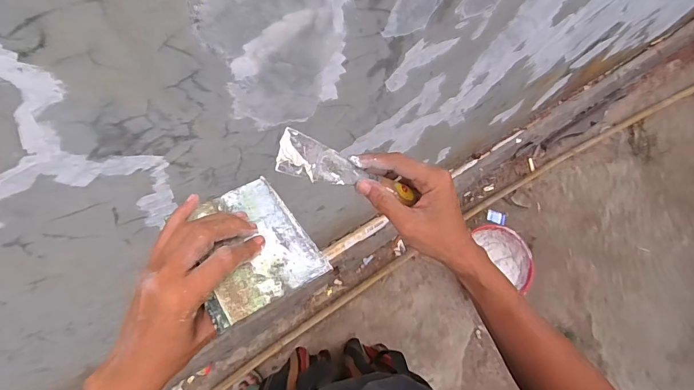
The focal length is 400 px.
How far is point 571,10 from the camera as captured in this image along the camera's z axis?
0.854 metres

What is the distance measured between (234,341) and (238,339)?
0.044ft

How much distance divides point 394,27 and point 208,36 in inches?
10.22

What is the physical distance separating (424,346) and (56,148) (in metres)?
1.220

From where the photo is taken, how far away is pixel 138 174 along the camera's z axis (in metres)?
0.484

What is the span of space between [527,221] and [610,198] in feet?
1.255

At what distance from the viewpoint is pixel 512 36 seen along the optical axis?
0.788 metres

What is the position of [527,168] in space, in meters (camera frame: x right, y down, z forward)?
(0.713, -0.105, 1.569)

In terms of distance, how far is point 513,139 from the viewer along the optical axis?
5.083ft

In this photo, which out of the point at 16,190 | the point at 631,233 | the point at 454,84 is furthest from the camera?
the point at 631,233

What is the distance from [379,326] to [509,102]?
2.776 feet

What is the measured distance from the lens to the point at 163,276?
0.268 meters

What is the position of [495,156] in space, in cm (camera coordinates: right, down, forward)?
(57.9, -14.8, 154.4)

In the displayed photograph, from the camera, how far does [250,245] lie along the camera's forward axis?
29.8 cm

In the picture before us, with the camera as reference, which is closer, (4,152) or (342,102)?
(4,152)

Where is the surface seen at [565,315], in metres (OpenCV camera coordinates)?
(0.772, 0.428, 1.405)

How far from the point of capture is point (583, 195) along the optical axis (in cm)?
155.9

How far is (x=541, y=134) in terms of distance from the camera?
1577mm

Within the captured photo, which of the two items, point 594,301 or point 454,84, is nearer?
point 454,84

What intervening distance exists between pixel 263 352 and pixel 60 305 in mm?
744

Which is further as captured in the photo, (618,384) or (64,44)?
(618,384)

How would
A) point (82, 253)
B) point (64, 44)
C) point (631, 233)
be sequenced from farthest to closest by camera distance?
point (631, 233), point (82, 253), point (64, 44)

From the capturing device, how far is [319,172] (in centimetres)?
34.6
